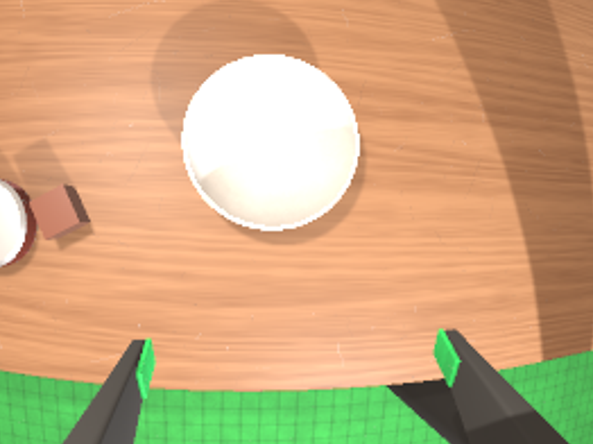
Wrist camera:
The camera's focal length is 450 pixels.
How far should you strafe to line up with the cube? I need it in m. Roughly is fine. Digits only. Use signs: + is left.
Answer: 0.18
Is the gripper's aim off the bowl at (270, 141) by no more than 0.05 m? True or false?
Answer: true
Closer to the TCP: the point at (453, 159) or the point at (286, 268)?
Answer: point at (286, 268)
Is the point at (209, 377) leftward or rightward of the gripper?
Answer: left
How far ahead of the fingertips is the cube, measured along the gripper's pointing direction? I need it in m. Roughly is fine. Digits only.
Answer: 0.24
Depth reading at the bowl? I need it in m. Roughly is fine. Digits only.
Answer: 0.42
